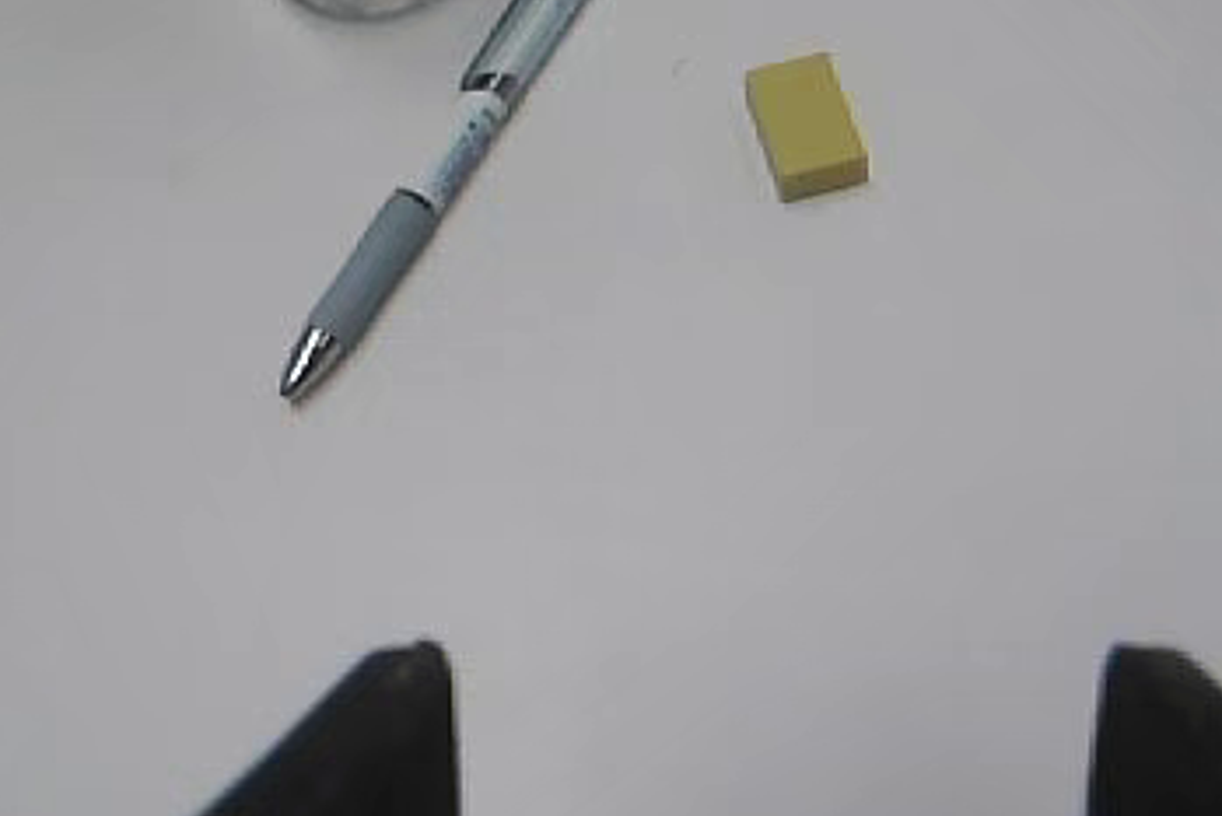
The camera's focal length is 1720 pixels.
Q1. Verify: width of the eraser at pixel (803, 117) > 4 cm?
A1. No

